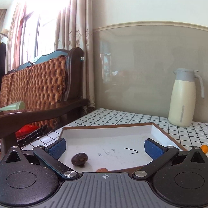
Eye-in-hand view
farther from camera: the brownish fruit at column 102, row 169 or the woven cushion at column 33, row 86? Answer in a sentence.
That would be the woven cushion.
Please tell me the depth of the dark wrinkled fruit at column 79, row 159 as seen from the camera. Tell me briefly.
About 25.3 centimetres from the camera.
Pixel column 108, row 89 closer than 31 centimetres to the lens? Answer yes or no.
No.
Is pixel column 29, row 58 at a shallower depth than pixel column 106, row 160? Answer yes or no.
No.
